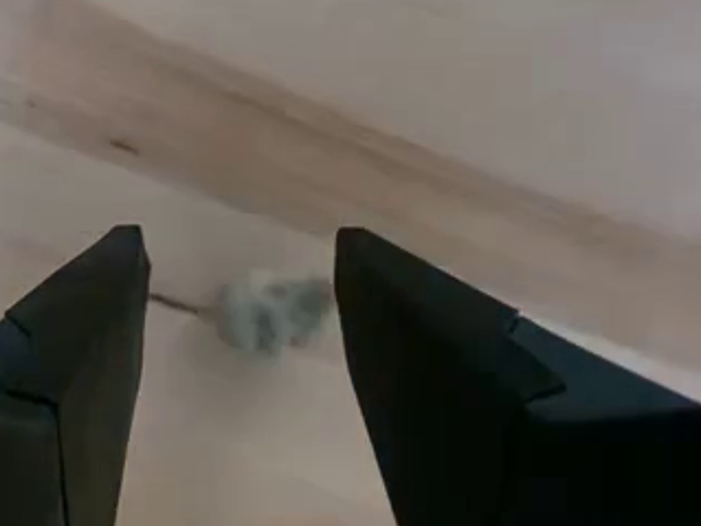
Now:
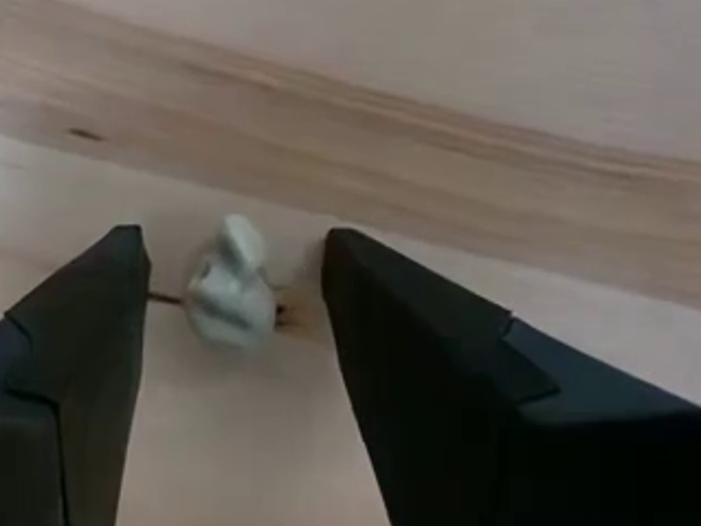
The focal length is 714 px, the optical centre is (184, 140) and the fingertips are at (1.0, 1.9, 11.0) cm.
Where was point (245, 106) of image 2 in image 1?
[277, 138]
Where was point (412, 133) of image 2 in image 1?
[422, 179]
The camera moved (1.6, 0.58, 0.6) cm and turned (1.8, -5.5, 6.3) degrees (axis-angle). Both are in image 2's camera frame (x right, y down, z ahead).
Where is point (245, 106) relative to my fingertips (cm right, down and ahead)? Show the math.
Match in image 1: (277, 138)
Lens distortion: small
Without the rotation = (277, 138) rotated by (-1.8, 5.5, -6.3) degrees = (348, 146)
Shift in x = 348 - 245 = 103 px
Pixels from centre = 348 - 184 = 164 px
Depth = (focal length * move right - pixels from centre * move ahead) / shift = (714 * 1.6 - 164 * 0.6) / 103 = (1142.4 - 98.4) / 103 = 1044 / 103 = 10.1 cm
Right of the camera = (x - centre x) * depth / focal length = (245 - 184) * 10.1 / 714 = 0.9 cm
Down from the camera = (y - centre y) * depth / focal length = (106 - 140) * 10.1 / 714 = -0.5 cm
From the fingertips = (right, down, depth) - fingertips = (0.9, -0.5, 10.1) - (1.0, 1.9, 11.0) = (-0.1, -2.4, -0.9) cm
Between the fingers? no
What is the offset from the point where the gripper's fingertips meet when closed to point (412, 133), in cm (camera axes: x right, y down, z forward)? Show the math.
Match in image 1: (422, 179)
Lens distortion: small
Without the rotation = (422, 179) rotated by (-1.8, 5.5, -6.3) degrees = (506, 172)
Shift in x = 506 - 412 = 94 px
Pixels from centre = 506 - 184 = 322 px
Depth = (focal length * move right - pixels from centre * move ahead) / shift = (714 * 1.6 - 322 * 0.6) / 94 = (1142.4 - 193.2) / 94 = 949.2 / 94 = 10.1 cm
Right of the camera = (x - centre x) * depth / focal length = (412 - 184) * 10.1 / 714 = 3.2 cm
Down from the camera = (y - centre y) * depth / focal length = (133 - 140) * 10.1 / 714 = -0.1 cm
From the fingertips = (right, down, depth) - fingertips = (3.2, -0.1, 10.1) - (1.0, 1.9, 11.0) = (2.2, -2.0, -0.9) cm
Between the fingers? no
